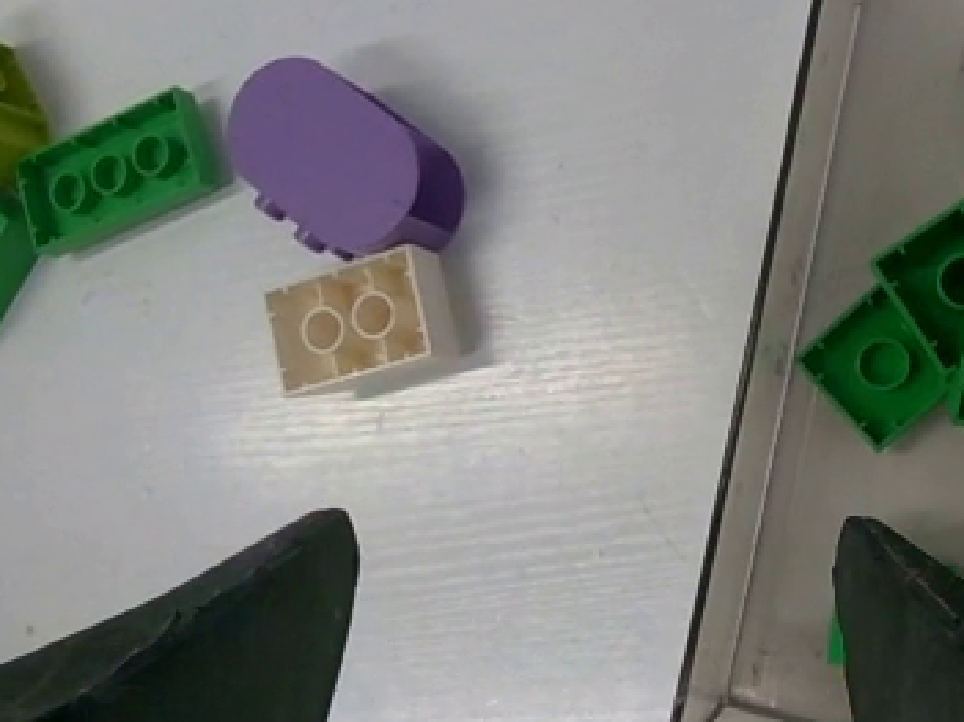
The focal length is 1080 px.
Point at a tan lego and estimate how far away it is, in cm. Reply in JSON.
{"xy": [363, 322], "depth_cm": 29.6}
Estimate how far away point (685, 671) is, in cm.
23.2
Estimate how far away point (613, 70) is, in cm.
30.1
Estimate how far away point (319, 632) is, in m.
0.13
